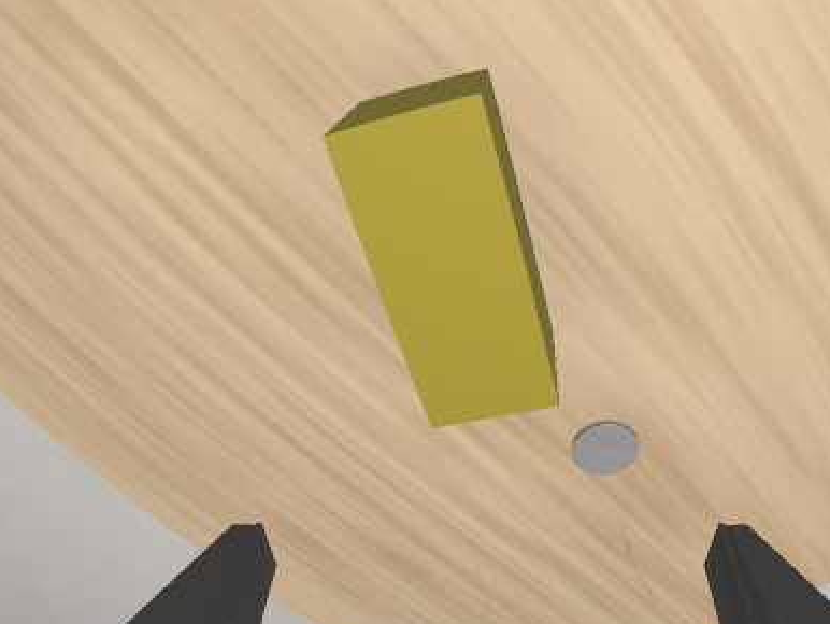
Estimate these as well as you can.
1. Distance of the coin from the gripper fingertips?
roughly 58 millimetres
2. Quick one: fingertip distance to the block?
roughly 60 millimetres
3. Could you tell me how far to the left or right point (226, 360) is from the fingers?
70 millimetres to the left
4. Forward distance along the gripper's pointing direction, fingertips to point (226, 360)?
roughly 52 millimetres
